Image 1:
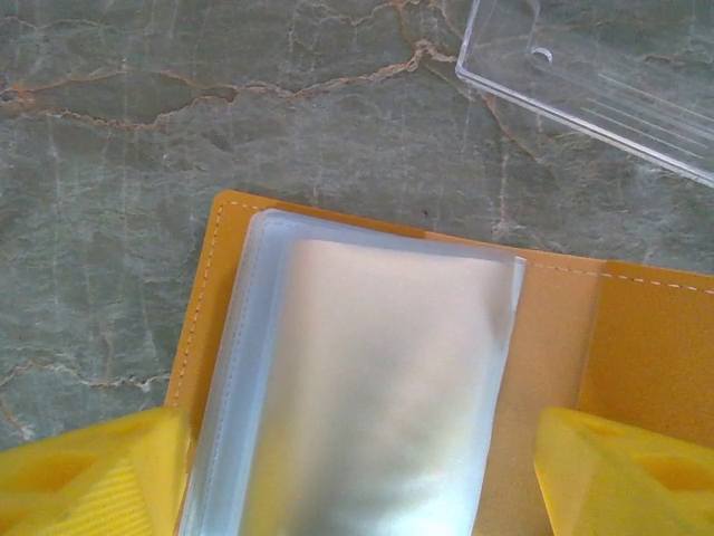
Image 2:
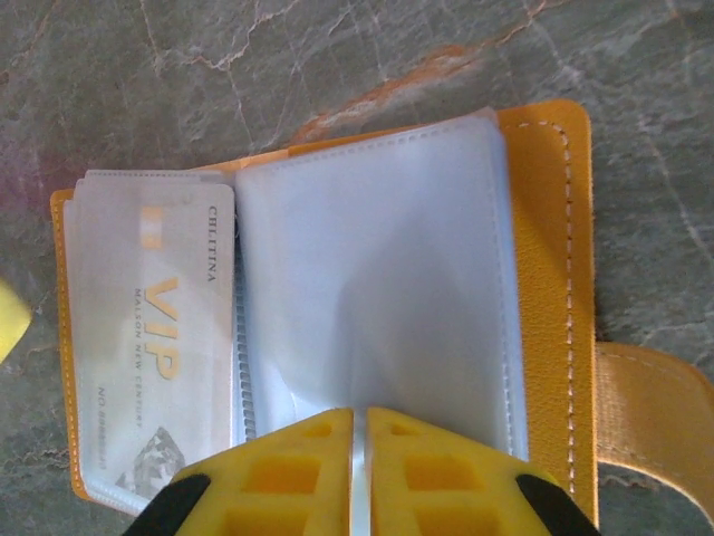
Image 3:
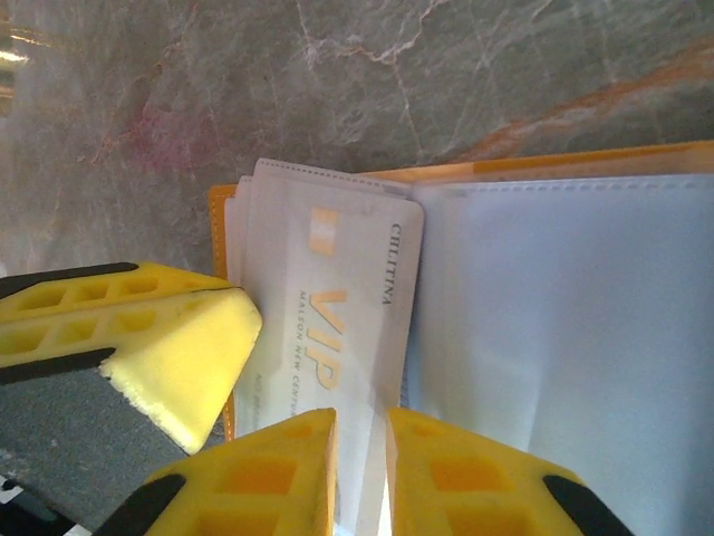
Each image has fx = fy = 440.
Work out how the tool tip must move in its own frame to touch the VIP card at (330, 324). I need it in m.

left 0.008 / up 0.013 / forward 0.021

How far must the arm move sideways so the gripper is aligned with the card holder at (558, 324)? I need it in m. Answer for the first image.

right 0.048

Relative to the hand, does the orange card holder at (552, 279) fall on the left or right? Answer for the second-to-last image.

right

